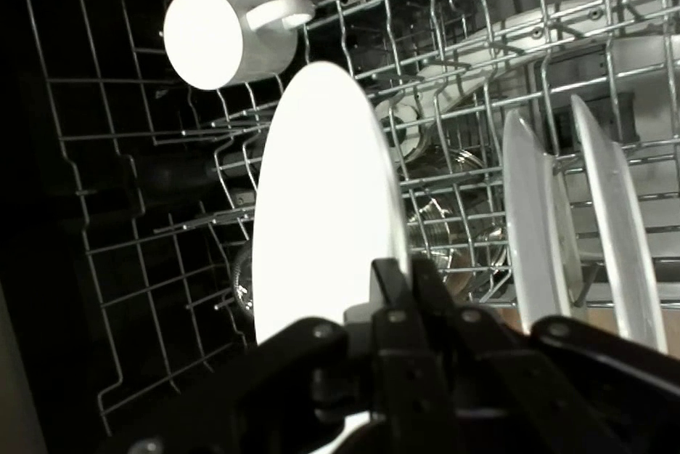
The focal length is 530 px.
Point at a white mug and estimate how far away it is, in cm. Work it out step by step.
Pixel: (207, 38)
Edges: (162, 36), (298, 42)
Size in the image = sqrt((298 - 162)^2 + (42 - 36)^2) = 136 px
Physical size ≈ 12.2 cm
Depth = focal length * physical size / size in the image = 530 * 12.2 / 136 = 47.5 cm
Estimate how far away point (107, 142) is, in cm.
55.8
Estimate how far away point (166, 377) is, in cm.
59.6
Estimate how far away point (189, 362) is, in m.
0.626
